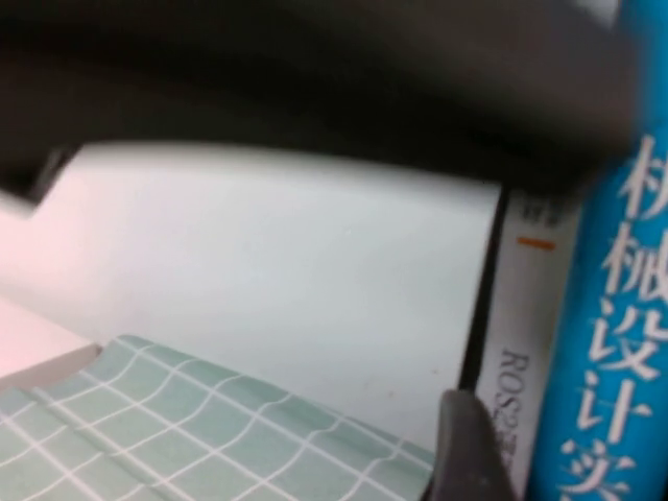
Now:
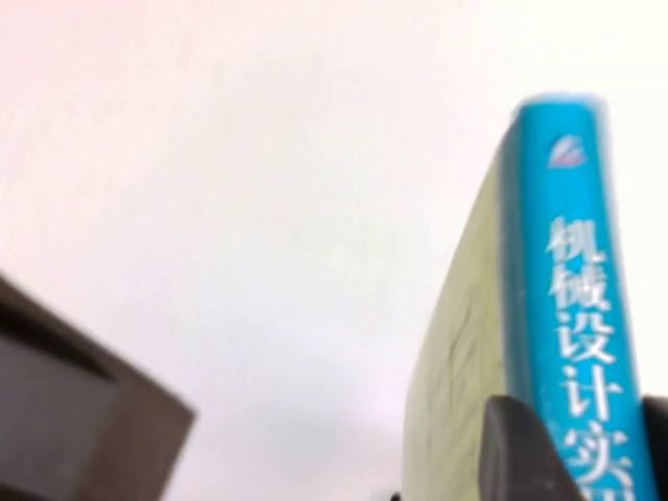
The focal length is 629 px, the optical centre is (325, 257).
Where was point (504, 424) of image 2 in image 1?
on the gripper
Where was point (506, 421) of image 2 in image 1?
on the gripper
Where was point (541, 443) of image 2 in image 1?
on the gripper
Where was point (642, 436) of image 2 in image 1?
on the gripper
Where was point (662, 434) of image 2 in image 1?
on the gripper
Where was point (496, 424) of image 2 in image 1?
on the gripper
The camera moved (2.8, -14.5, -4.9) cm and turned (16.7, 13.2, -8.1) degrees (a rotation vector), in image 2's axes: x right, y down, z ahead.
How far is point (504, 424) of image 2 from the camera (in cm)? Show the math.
Same point in image 1: it moves with the camera, so can't triangulate
Depth ≈ 9.7 cm
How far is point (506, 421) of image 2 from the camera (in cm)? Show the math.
Same point in image 1: it moves with the camera, so can't triangulate
Depth ≈ 9.8 cm
